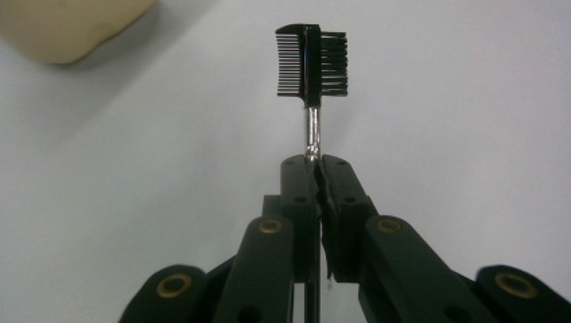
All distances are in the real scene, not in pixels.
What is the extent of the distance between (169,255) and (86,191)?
5.2 cm

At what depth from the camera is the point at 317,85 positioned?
0.105m

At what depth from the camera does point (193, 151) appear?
0.509 ft

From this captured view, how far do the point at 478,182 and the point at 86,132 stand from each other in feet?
0.725

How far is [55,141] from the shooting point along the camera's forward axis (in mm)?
147

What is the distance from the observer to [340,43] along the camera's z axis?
0.109m

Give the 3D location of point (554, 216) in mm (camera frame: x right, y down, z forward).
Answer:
(160, 33, 174)

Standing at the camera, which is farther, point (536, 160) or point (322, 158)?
point (536, 160)

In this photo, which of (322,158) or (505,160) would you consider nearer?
(322,158)

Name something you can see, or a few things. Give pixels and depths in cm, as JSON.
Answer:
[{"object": "small brow comb-and-brush", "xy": [311, 62], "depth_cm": 10.3}]

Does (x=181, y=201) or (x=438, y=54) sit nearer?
(x=181, y=201)

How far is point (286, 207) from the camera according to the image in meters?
0.078

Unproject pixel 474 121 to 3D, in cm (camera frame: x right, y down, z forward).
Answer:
(12.0, -2.5, 18.4)

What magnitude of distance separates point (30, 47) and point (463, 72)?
247 millimetres

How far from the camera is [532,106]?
0.635 feet

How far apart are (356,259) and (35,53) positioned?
6.83 inches

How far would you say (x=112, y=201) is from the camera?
5.63 inches

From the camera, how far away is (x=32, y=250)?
133 mm
